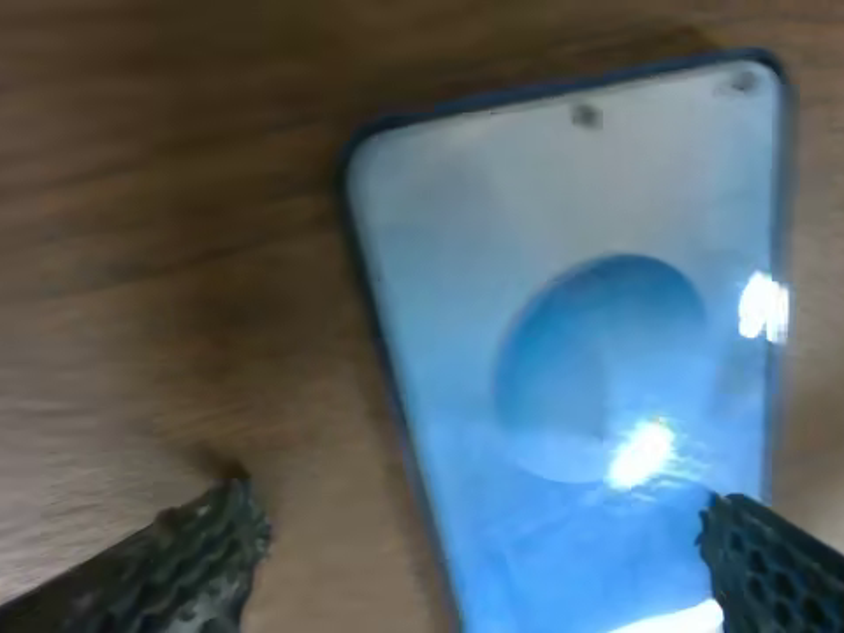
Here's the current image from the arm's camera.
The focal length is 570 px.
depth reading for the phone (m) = 0.092
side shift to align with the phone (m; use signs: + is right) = 0.013
